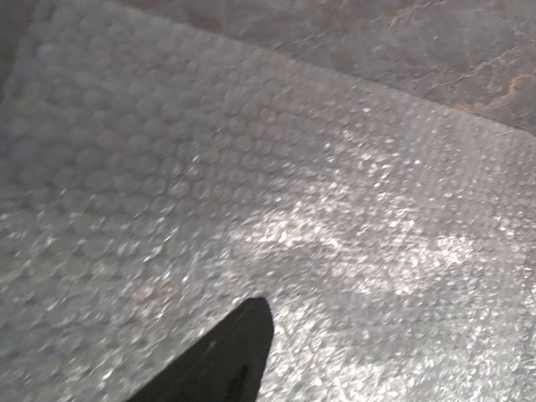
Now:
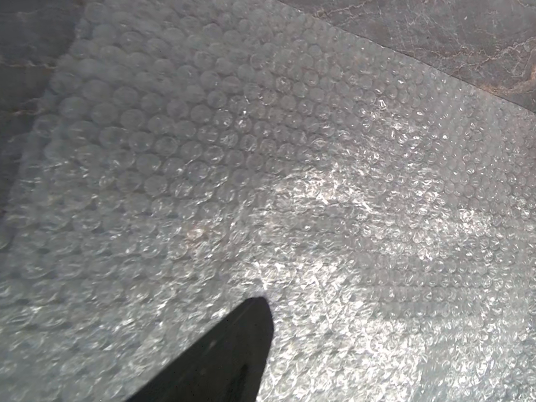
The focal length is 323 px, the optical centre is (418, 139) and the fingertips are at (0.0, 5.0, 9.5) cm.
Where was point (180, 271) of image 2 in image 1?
[127, 336]
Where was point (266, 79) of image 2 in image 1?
[218, 121]
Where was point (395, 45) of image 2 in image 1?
[360, 72]
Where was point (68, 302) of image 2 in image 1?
out of view
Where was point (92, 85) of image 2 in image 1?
[22, 146]
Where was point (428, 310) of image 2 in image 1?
[407, 348]
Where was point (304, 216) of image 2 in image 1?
[266, 261]
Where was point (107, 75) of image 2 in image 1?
[39, 133]
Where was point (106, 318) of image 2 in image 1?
[41, 398]
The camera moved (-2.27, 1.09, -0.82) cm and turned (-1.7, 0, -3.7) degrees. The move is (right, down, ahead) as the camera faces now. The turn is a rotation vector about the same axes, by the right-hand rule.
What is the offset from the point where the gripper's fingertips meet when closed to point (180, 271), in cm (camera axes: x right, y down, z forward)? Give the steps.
In image 1: (127, 336)
Lens distortion: small
With the camera's turn undone = (127, 336) rotated by (1.7, 0, 3.7) degrees = (120, 304)
Shift in x = 120 − 180 = -60 px
Pixels from centre = 120 − 418 = -298 px
Depth = (focal length × move right − pixels from centre × move ahead) / shift = (323 × (-2.27) − (-298) × (-0.82)) / (-60) = (-733.21 − 244.36) / (-60) = -977.57 / (-60) = 16.3 cm
Right of the camera ≈ -12.1 cm
Down from the camera ≈ 6.3 cm
Offset = (right, down, depth) − fingertips = (-12.1, 6.3, 16.3) − (0.0, 5.0, 9.5) = (-12.1, 1.3, 6.8) cm
Between the fingers? no
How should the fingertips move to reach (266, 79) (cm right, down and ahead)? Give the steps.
In image 1: (218, 121)
Lens distortion: small
With the camera's turn undone = (218, 121) rotated by (1.7, 0, 3.7) degrees = (219, 98)
Shift in x = 219 − 266 = -47 px
Pixels from centre = 219 − 418 = -199 px
Depth = (focal length × move right − pixels from centre × move ahead) / shift = (323 × (-2.27) − (-199) × (-0.82)) / (-47) = (-733.21 − 163.18) / (-47) = -896.39 / (-47) = 19.1 cm
Right of the camera ≈ -9.0 cm
Down from the camera ≈ -3.3 cm
Offset = (right, down, depth) − fingertips = (-9.0, -3.3, 19.1) − (0.0, 5.0, 9.5) = (-9.0, -8.3, 9.6) cm
Between the fingers? no
